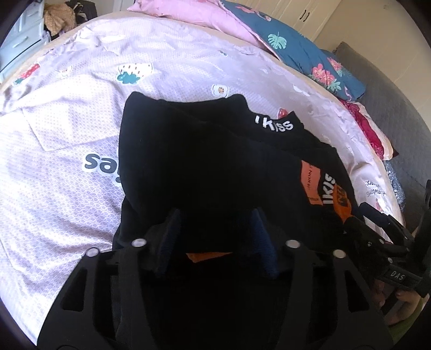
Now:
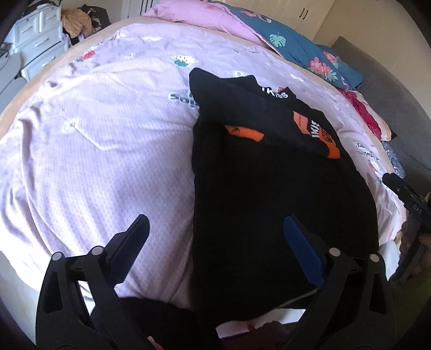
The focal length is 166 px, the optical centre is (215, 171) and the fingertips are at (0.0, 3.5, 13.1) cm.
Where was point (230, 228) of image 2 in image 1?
out of view
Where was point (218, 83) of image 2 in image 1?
[170, 125]
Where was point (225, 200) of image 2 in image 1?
out of view
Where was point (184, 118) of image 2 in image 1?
[101, 216]
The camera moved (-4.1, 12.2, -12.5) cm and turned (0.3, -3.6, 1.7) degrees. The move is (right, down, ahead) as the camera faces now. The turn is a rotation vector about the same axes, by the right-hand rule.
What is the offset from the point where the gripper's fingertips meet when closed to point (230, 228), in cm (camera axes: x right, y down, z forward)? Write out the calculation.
In image 1: out of view, so can't triangulate
Depth by eye ≈ 15.8 cm
Right of the camera ≈ 1.5 cm
Down from the camera ≈ 5.6 cm
From the fingertips = (right, down, depth) − fingertips = (1.5, 5.6, 15.8) − (0.0, 3.5, 13.1) = (1.5, 2.1, 2.7) cm
Would the fingertips close on that exact spot? no
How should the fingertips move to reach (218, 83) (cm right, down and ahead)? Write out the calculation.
In image 1: (170, 125)
Lens distortion: too large to triangulate
Depth by eye ≈ 29.3 cm
Right of the camera ≈ 0.5 cm
Down from the camera ≈ -17.2 cm
From the fingertips = (right, down, depth) − fingertips = (0.5, -17.2, 29.3) − (0.0, 3.5, 13.1) = (0.5, -20.7, 16.2) cm
Would the fingertips close on that exact spot? no
